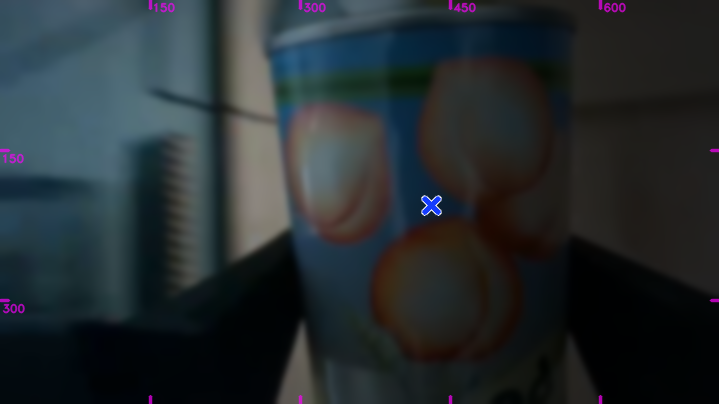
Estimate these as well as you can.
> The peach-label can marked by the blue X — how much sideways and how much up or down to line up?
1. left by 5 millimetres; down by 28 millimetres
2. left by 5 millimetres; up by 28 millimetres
2
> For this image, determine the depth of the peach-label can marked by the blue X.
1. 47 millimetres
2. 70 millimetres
2
